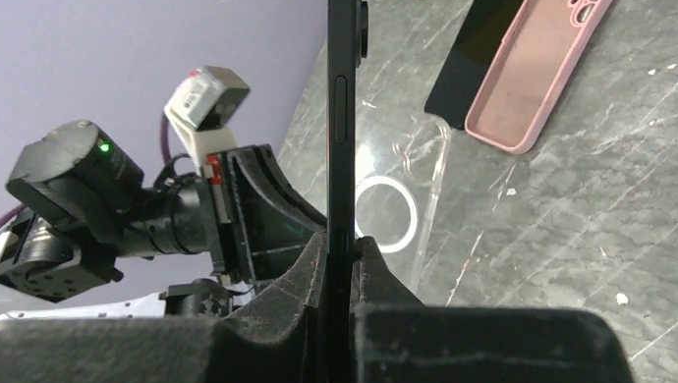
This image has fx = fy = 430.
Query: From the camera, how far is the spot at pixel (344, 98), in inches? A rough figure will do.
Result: Around 4 inches.
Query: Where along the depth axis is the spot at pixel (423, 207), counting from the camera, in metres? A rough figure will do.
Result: That's 0.41 metres.
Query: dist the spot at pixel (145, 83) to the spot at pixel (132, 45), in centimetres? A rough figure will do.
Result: approx 6 centimetres
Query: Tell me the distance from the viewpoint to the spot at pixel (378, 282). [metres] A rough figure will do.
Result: About 0.10 metres from the camera.
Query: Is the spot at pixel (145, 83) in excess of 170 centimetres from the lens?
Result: No
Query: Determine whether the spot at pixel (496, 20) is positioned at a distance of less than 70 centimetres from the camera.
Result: Yes
